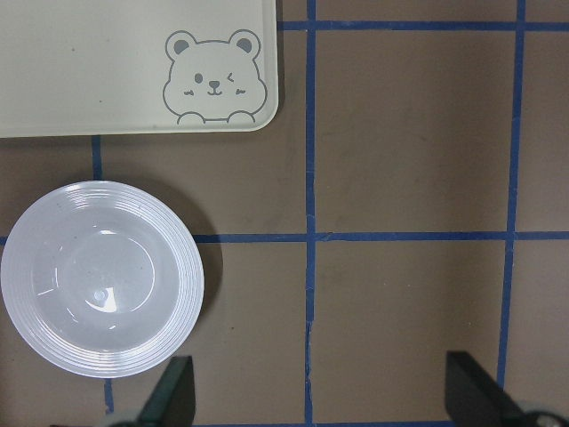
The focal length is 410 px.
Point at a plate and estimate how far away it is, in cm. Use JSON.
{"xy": [103, 270], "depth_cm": 48.0}
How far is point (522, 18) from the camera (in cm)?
45.8
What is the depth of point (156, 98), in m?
0.460
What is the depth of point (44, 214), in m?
0.446
